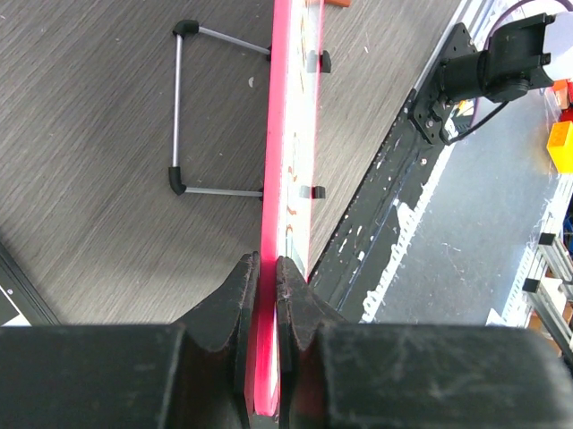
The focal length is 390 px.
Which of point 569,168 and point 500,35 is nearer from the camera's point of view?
point 500,35

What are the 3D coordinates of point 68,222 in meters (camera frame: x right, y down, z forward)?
(-0.172, 0.006, 0.297)

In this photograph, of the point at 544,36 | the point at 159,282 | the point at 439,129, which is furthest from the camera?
the point at 439,129

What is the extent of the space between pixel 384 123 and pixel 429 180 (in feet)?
0.419

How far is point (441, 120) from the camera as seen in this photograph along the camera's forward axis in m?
0.583

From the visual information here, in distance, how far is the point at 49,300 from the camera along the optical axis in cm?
29.1

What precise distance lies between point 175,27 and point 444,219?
0.478 m

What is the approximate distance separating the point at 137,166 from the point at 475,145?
0.564 meters

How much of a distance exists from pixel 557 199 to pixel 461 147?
42.5cm

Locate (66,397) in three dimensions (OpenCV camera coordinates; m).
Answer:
(-0.018, 0.015, 0.030)

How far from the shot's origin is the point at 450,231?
2.063ft

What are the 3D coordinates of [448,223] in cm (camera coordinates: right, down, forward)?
(25.8, 1.5, 62.5)

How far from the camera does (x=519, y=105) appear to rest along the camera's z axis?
29.72 inches

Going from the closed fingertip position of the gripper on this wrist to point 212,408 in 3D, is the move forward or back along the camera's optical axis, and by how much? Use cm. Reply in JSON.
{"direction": "back", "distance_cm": 10.2}

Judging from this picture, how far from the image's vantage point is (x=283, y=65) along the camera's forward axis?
0.443 feet

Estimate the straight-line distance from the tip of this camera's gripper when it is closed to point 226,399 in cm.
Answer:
9.3

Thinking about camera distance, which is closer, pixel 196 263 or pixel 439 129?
pixel 196 263

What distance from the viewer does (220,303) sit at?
0.302ft

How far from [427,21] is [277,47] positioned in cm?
52.8

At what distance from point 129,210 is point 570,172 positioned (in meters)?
0.943

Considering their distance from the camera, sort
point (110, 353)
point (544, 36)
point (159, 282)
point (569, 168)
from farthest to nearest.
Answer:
point (569, 168) → point (544, 36) → point (159, 282) → point (110, 353)

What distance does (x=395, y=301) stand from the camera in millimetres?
552

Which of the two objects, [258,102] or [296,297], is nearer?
[296,297]

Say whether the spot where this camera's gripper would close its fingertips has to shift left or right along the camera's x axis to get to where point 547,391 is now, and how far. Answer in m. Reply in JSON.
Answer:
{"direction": "right", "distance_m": 0.030}

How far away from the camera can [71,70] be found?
29.3 centimetres

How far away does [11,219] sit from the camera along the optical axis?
0.273 metres

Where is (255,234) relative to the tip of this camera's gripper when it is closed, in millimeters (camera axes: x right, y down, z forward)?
(-24, 2, 255)
